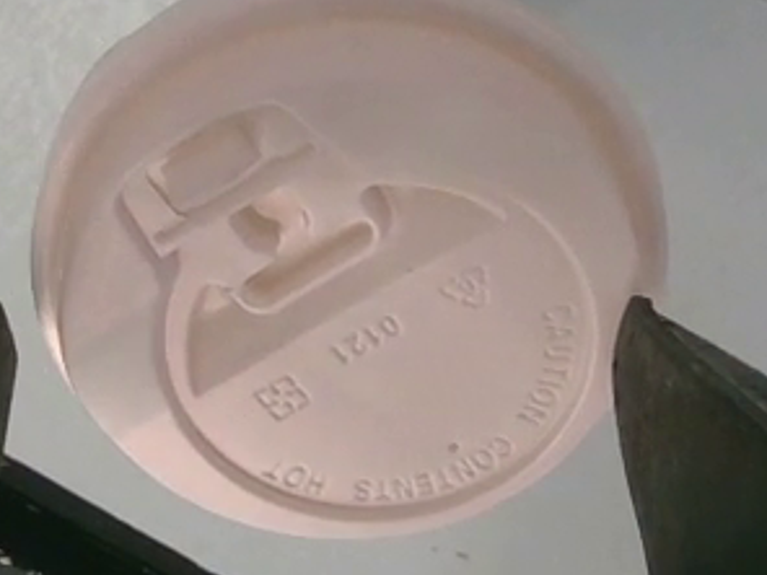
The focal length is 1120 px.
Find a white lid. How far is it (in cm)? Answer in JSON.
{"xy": [353, 200], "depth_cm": 14.2}
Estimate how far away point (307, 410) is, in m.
0.158
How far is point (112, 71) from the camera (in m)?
0.143
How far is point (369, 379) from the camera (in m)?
0.155
